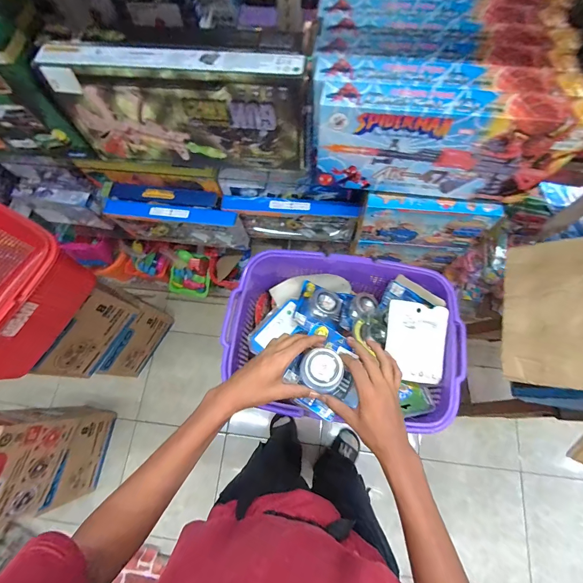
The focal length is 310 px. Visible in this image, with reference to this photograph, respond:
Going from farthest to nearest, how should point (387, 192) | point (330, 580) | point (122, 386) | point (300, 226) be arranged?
point (122, 386) > point (300, 226) > point (387, 192) > point (330, 580)

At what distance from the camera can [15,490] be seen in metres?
0.91

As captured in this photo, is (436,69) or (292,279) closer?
(436,69)

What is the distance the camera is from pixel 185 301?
159.4 cm

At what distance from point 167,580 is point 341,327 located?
1.526 ft

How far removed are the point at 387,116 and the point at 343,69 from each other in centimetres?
10.9

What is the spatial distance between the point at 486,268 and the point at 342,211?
2.411ft

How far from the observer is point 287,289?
685mm

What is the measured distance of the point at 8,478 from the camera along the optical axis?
88.0cm

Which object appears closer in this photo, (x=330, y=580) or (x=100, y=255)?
(x=330, y=580)

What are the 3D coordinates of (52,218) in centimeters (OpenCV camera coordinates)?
(-80.7, -24.8, 106.7)

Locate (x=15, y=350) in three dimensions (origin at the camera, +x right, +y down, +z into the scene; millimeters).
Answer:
(-725, 157, 830)

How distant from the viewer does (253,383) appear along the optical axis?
40.2cm

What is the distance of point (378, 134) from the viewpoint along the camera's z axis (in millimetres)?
516

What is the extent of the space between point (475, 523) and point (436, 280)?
1.20 metres

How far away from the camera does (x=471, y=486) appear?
1232mm

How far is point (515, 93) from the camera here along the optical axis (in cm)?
46.1

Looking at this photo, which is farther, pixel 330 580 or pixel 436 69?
pixel 436 69

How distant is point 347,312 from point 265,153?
369 millimetres

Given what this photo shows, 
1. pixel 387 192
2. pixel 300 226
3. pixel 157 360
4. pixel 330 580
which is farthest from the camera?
pixel 157 360

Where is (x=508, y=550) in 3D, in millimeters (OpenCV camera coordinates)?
(825, 983, 1178)

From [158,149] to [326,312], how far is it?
0.49m

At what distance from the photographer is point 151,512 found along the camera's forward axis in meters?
0.35
